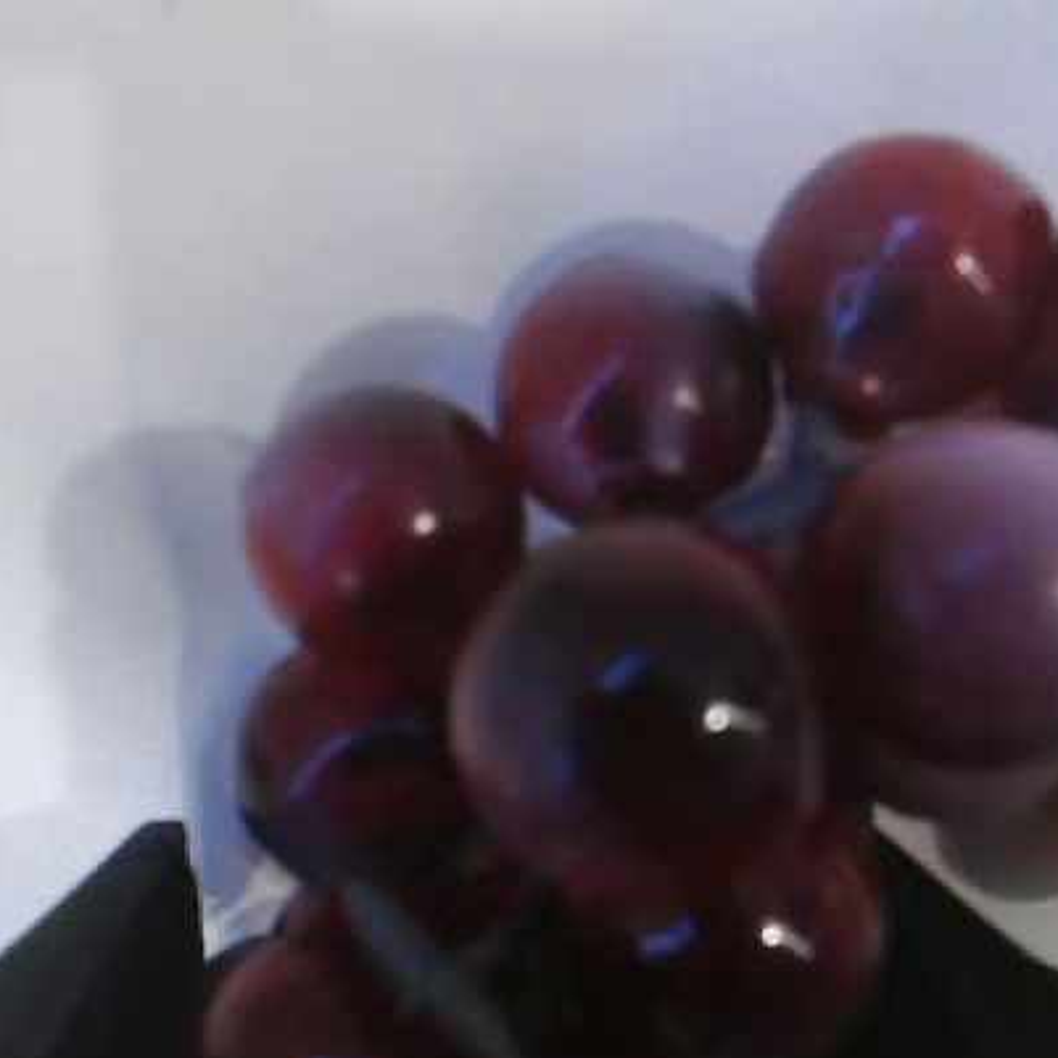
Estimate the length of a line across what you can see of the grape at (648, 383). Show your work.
True size ≈ 2.0 cm
Opposite edges: (499, 398), (772, 371)
Size in the image = √((772 - 499)² + (398 - 371)²) = 274 px
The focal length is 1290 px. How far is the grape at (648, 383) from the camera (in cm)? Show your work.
Distance from the camera = focal length × true size / size in the image = 1290 × 2.0 / 274 = 9.4 cm
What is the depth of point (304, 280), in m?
0.104
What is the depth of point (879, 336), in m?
0.089
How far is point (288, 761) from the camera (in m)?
0.099
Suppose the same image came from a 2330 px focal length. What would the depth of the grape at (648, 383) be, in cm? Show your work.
Distance from the camera = focal length × true size / size in the image = 2330 × 2.0 / 274 = 17.0 cm
